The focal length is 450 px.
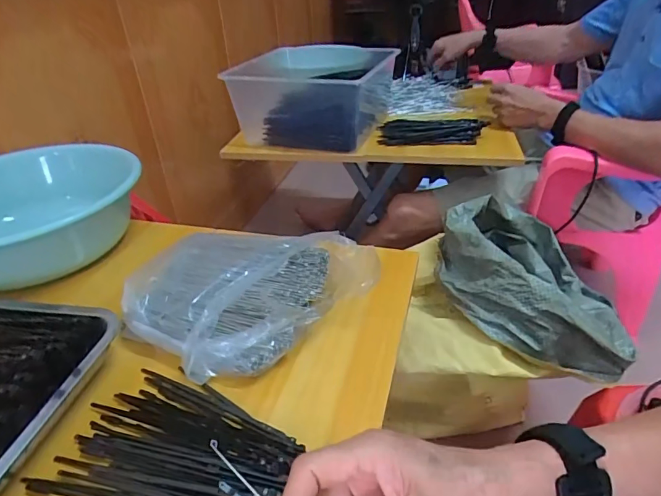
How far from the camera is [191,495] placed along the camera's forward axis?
0.314 meters

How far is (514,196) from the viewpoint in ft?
2.981

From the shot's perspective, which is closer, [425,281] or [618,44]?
[425,281]

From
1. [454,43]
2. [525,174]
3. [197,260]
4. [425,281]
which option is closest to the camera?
[197,260]

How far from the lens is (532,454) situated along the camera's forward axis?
0.831 feet

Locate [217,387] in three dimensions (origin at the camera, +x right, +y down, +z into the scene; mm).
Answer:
(-104, 128, 409)

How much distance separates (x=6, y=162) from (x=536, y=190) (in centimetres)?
87.4

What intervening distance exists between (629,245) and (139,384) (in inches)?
39.34

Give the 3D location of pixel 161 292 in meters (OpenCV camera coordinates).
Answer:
(-0.181, 0.048, 0.477)

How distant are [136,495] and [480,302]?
1.563 ft

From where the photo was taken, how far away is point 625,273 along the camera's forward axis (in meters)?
1.005

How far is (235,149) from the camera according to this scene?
863mm

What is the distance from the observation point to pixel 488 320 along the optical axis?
61.7cm

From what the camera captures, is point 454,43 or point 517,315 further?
point 454,43

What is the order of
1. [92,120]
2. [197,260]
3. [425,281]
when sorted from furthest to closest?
[92,120] > [425,281] > [197,260]

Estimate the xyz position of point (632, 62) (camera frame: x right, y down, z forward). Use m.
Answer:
(0.585, -0.359, 0.861)

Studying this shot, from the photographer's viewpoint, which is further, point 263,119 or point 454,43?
point 454,43

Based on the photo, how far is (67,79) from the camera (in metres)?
0.906

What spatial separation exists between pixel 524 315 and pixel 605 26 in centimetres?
82.2

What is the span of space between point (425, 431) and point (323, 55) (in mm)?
771

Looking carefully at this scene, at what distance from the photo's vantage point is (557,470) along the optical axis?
0.815ft

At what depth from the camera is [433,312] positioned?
0.731m

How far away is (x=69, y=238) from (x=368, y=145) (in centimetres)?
53.8
